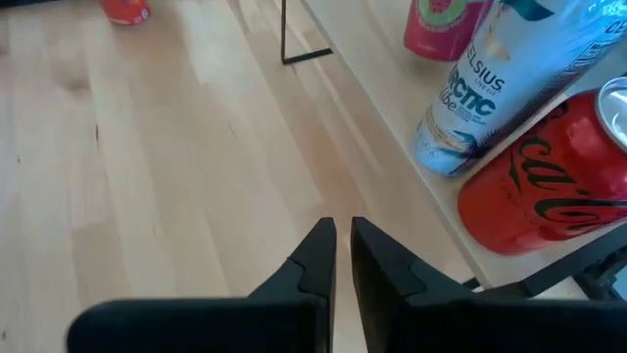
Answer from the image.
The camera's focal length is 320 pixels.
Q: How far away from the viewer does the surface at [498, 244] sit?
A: 22.0 cm
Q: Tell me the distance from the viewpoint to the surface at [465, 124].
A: 20.6 cm
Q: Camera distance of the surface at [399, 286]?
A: 6.4 cm
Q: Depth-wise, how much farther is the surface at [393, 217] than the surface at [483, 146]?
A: 18.3 cm
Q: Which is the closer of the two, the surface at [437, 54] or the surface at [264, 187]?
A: the surface at [437, 54]
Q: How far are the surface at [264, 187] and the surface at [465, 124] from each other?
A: 25.8 cm
